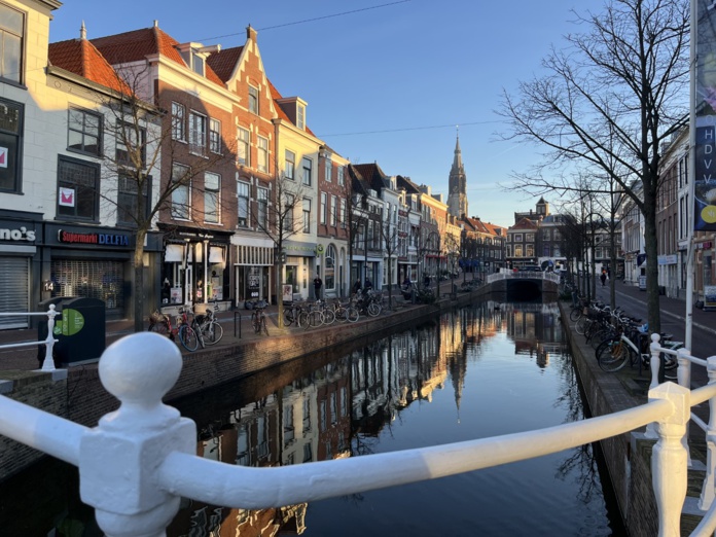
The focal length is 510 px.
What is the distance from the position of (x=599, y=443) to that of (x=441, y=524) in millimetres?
4555

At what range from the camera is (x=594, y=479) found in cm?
812

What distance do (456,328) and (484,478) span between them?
20319 millimetres

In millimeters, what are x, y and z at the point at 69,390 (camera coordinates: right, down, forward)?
(-4921, 2079, 8633)

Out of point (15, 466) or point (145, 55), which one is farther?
point (145, 55)

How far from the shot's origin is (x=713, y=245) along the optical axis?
26.5 m

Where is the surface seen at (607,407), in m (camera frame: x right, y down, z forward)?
(3.78, 2.11, 7.67)

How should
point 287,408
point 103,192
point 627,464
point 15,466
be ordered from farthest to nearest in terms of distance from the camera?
1. point 103,192
2. point 287,408
3. point 15,466
4. point 627,464

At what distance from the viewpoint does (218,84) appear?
77.2 ft

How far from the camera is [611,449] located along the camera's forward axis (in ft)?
24.7

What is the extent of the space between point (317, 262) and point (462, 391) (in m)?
20.5

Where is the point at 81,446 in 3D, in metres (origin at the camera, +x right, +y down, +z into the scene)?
(-0.66, 0.43, 1.21)

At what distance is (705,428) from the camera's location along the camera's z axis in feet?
10.9

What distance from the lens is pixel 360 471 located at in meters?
1.24

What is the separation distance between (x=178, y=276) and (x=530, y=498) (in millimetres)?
17295

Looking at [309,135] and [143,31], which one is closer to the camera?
[143,31]

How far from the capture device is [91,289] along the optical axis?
1733 centimetres

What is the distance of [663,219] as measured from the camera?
39.2 m

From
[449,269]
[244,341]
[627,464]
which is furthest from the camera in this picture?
[449,269]

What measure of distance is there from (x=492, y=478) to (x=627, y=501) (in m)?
2.24

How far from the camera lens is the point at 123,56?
21.1 metres

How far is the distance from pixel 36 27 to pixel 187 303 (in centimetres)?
1092

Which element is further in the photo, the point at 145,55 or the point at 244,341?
the point at 145,55
